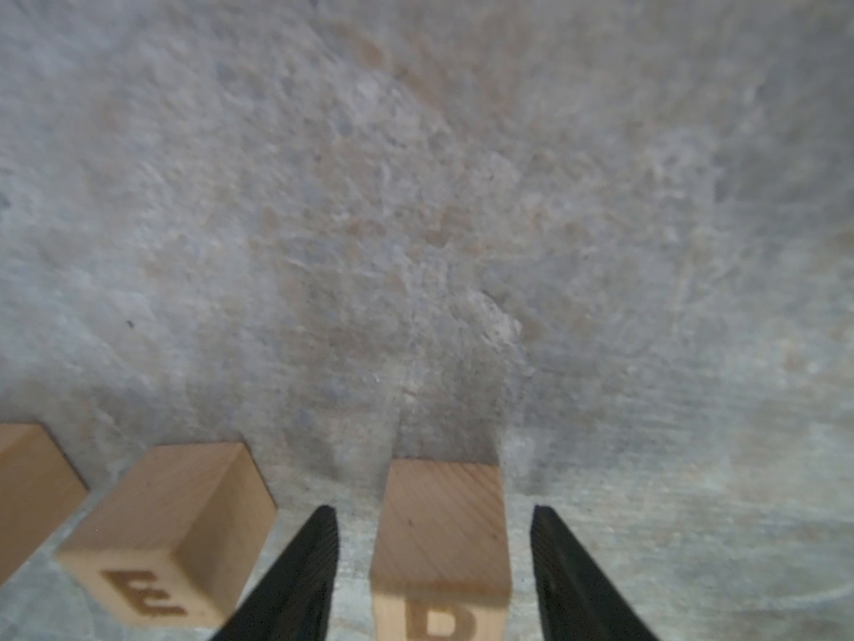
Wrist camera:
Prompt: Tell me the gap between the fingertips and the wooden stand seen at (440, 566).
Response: ~0.020 meters

